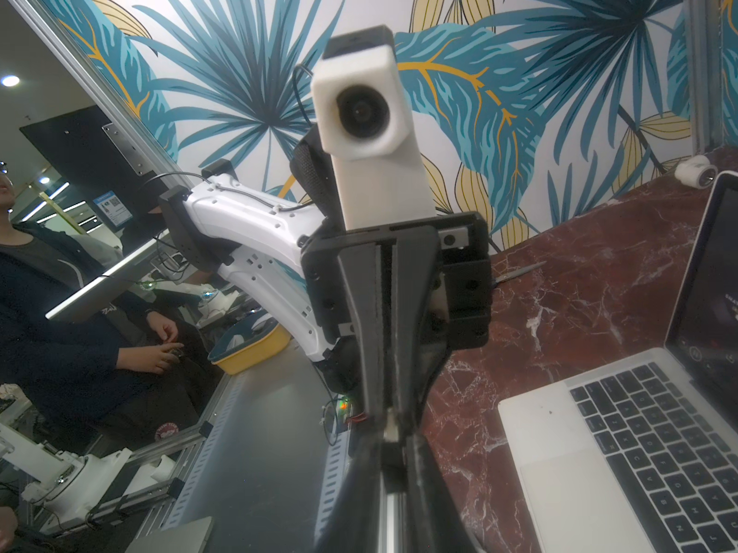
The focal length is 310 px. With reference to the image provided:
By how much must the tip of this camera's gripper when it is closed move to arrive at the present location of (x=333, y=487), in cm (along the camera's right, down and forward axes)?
(-6.1, 25.7, 39.6)

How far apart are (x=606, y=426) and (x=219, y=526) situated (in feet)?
2.055

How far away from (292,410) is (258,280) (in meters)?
0.356

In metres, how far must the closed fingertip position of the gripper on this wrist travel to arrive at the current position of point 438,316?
0.073

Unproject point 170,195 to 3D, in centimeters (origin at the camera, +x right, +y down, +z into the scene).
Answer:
(-22.3, -8.6, 36.8)

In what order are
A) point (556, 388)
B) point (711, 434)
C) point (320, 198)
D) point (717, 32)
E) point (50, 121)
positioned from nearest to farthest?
point (320, 198) → point (711, 434) → point (556, 388) → point (717, 32) → point (50, 121)

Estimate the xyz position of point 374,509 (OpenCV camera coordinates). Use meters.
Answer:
(0.002, 0.047, 0.068)

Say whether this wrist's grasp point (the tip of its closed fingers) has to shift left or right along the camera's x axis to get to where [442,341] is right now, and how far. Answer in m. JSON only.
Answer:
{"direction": "right", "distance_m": 0.029}

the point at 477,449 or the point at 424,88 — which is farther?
the point at 424,88

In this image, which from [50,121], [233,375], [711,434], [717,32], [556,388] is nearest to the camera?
[711,434]

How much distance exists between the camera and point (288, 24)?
0.555 m

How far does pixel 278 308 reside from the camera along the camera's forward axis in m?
0.459

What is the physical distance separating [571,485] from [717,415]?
15.7cm

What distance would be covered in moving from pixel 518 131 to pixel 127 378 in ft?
4.799

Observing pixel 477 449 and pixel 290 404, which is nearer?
pixel 477 449

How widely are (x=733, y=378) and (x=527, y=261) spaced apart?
1.196 feet

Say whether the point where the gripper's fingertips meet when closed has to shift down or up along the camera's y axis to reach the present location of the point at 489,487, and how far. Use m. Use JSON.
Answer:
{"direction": "down", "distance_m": 0.190}

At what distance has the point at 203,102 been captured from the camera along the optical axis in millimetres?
638

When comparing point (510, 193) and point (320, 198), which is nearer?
point (320, 198)

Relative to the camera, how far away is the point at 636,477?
11.54 inches

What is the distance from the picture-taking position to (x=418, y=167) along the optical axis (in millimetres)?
149

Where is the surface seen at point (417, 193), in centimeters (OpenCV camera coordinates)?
(2.5, -3.9, 15.6)

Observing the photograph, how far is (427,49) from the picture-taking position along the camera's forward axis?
0.555 meters

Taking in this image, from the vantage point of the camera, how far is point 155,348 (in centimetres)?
122.4

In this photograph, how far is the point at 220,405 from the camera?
871 millimetres

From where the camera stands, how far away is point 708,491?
0.258 metres

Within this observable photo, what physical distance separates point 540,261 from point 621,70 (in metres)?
0.364
